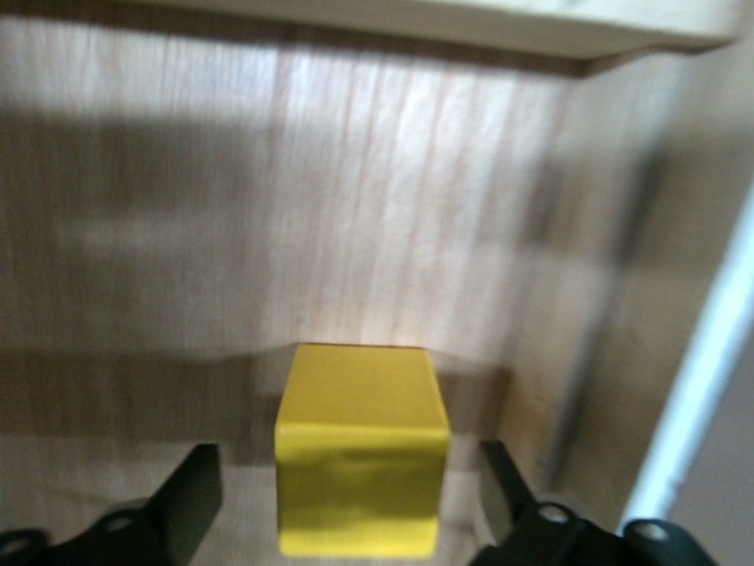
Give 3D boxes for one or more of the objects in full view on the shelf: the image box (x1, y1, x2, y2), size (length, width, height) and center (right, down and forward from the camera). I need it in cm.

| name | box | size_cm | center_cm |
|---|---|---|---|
| yellow cube | [275, 344, 450, 558] | [5.3, 4.9, 4.8] | [-0.6, 5.5, 15.9] |

